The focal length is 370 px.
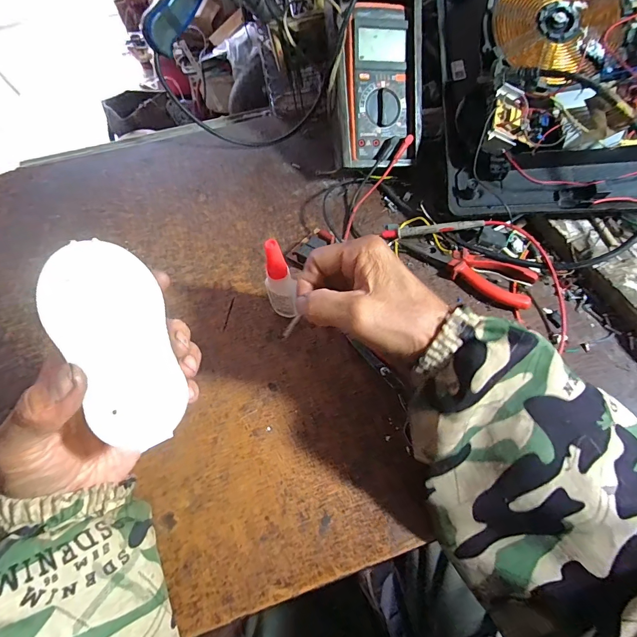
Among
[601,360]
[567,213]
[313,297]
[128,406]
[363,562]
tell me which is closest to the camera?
[128,406]

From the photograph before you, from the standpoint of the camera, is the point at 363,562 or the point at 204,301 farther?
the point at 204,301

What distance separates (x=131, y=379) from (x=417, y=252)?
31.4 centimetres

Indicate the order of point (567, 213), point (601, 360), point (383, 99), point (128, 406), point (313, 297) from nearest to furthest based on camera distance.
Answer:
point (128, 406) → point (313, 297) → point (601, 360) → point (567, 213) → point (383, 99)

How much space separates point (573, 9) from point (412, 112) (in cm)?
21.3

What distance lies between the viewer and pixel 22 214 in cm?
48.2

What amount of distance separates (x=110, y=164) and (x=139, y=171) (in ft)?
0.171

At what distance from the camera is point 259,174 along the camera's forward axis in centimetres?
50.9

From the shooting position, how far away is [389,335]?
238 millimetres

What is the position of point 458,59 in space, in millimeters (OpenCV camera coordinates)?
(188, -348, 466)

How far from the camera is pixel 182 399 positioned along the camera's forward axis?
23.3 cm

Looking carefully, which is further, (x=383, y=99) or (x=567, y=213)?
(x=383, y=99)

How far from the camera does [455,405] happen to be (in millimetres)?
228

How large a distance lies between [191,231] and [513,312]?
0.382 m

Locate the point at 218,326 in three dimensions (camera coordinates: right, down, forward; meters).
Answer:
(-0.103, 0.007, 0.388)

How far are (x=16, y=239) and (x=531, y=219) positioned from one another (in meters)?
0.622

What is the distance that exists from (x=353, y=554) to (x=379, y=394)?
0.122 metres

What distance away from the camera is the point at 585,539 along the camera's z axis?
0.781ft

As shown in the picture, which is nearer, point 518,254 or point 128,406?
point 128,406

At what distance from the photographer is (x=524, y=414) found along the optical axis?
0.752 feet

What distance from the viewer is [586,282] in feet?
1.232

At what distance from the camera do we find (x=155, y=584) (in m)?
0.251

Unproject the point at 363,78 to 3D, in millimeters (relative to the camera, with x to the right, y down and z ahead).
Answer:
(55, -295, 431)
